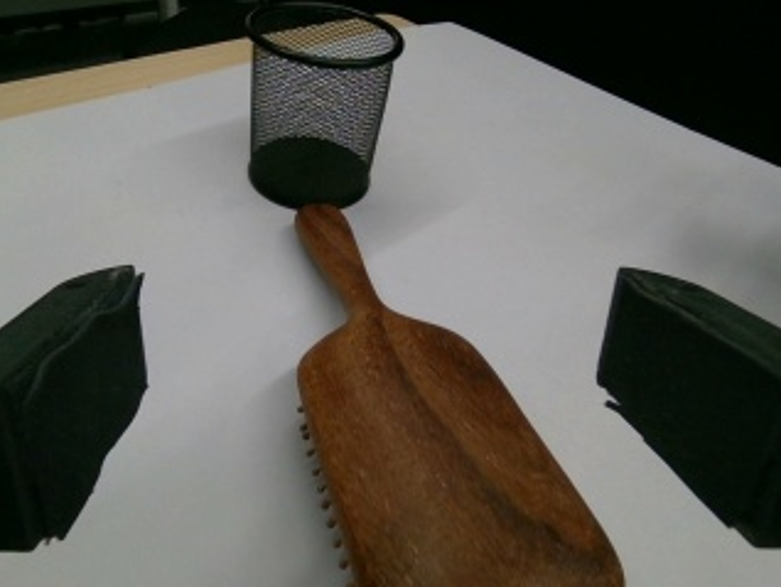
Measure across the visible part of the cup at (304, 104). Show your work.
True span ≈ 7.7 cm
Endpoints: (251, 104), (384, 104)
Span in the image = 384 − 251 = 133 px
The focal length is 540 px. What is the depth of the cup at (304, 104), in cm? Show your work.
Depth = focal length × true span / span in the image = 540 × 7.7 / 133 = 31.3 cm
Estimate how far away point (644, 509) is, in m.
0.23
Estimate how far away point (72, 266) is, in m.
0.28
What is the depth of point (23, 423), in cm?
6.3
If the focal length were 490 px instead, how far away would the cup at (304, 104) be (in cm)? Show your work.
Depth = focal length × true span / span in the image = 490 × 7.7 / 133 = 28.4 cm
